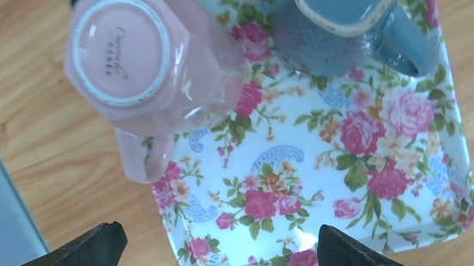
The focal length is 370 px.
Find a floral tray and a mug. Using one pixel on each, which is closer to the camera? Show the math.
Floral tray: pixel (338, 153), depth ≈ 26.4 cm
Mug: pixel (155, 61), depth ≈ 16.3 cm
Depths: 16.3 < 26.4
Answer: mug
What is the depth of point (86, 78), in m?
0.171
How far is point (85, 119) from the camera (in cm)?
29.8
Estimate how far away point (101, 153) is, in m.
0.301
